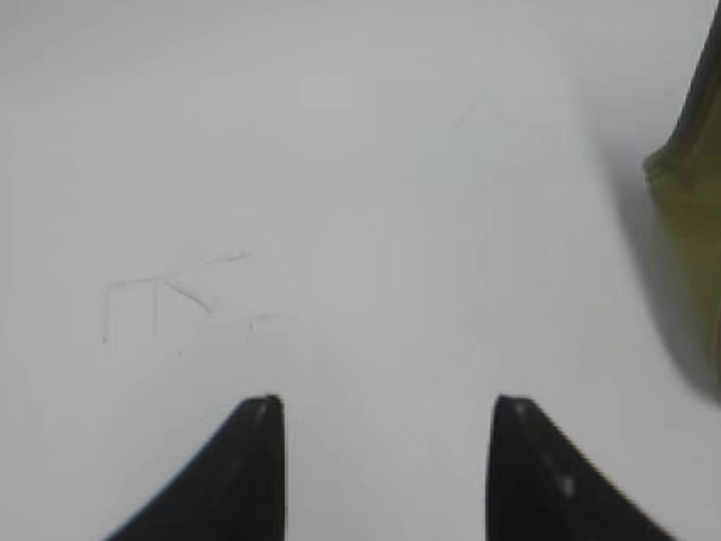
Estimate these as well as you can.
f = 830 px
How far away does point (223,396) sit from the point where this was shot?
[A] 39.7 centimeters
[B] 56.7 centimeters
[A] 39.7 centimeters
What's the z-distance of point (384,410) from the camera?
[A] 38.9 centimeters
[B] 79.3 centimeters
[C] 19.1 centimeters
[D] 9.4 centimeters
[A] 38.9 centimeters
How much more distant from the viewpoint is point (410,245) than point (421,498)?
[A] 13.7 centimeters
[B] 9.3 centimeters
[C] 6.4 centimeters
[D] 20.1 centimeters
[B] 9.3 centimeters
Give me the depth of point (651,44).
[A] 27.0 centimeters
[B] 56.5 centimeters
[B] 56.5 centimeters
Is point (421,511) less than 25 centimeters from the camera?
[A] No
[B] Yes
[A] No
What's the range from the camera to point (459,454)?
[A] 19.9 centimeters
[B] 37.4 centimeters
[B] 37.4 centimeters
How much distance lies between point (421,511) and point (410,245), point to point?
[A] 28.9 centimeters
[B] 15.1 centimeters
[B] 15.1 centimeters
